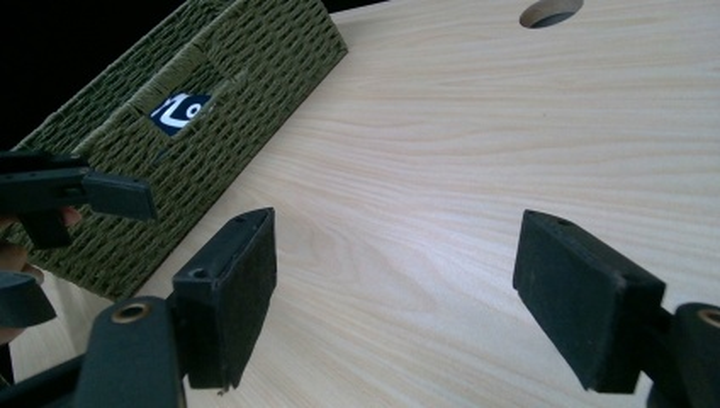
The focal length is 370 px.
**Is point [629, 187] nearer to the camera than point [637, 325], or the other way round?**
point [637, 325]

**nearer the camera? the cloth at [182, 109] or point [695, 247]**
point [695, 247]

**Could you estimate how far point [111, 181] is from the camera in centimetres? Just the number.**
20.0

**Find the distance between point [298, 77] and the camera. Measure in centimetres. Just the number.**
42.1

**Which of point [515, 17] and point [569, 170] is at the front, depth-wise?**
point [569, 170]

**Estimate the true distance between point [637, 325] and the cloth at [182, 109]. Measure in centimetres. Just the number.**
48.0

